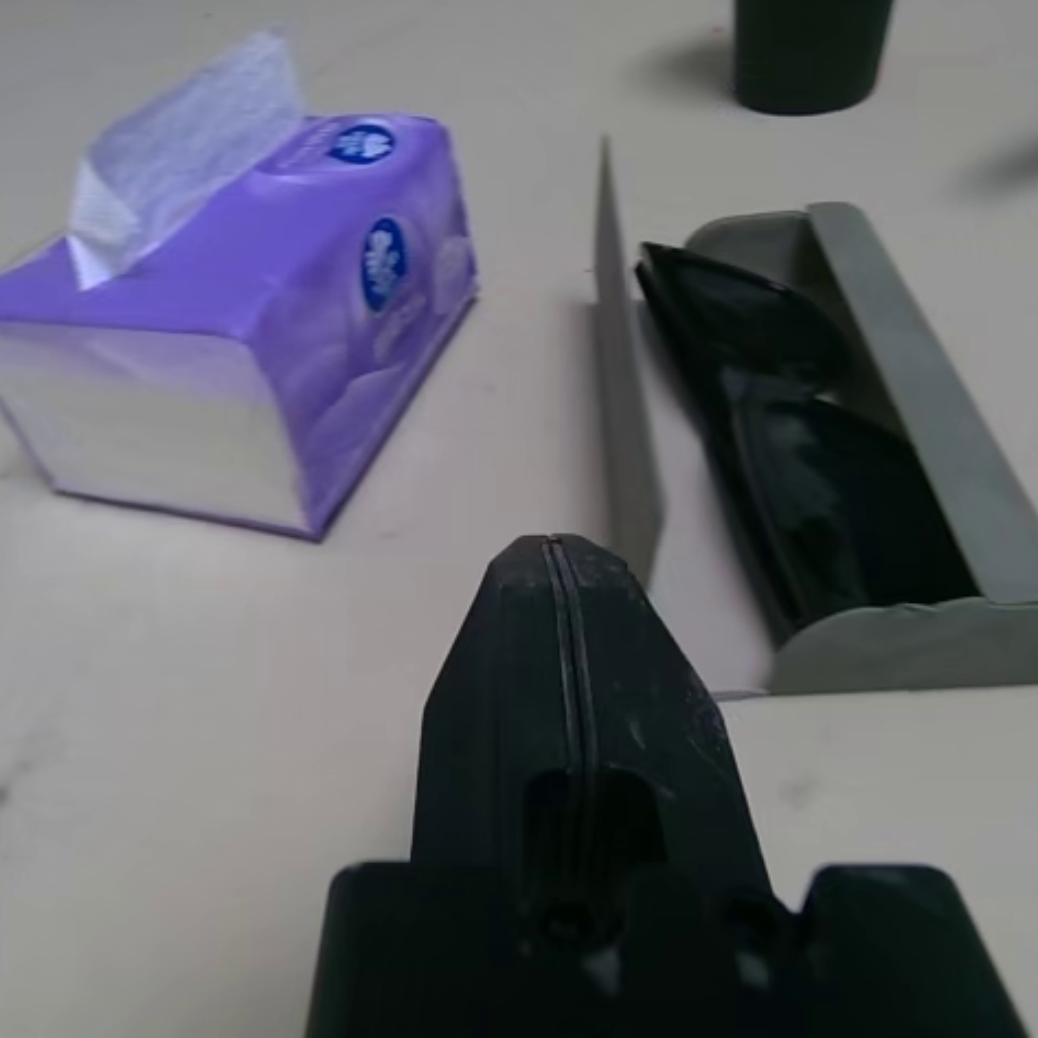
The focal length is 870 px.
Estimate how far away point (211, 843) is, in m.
0.17
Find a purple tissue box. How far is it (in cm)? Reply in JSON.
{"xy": [231, 380], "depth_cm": 19.5}
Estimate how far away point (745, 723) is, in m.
0.17
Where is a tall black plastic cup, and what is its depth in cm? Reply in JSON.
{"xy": [810, 40], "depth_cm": 34.6}
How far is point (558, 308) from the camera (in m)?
0.29
